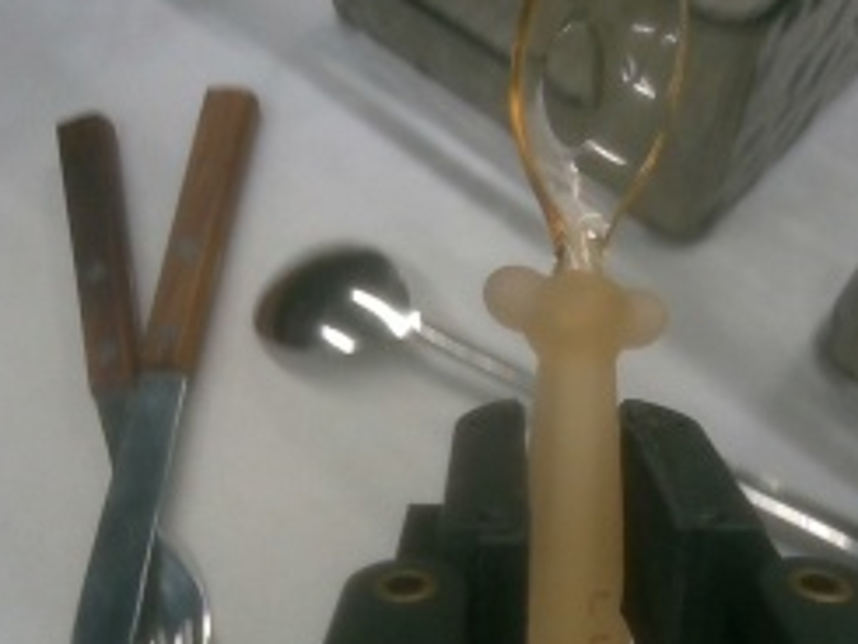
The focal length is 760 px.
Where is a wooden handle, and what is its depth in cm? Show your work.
Location: (229, 113)
Edges: (172, 224), (227, 238)
Apparent size = sqrt((227 - 172)**2 + (238 - 224)**2) = 57 px
True size ~ 1.6 cm
Depth = focal length * true size / apparent size = 760 * 1.6 / 57 = 21.3 cm
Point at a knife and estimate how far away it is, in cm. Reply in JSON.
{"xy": [120, 565], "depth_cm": 18.2}
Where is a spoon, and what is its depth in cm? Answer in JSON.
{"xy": [337, 309], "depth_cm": 20.7}
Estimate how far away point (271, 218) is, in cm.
22.8
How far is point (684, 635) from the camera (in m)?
0.072
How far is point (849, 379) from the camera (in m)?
0.197
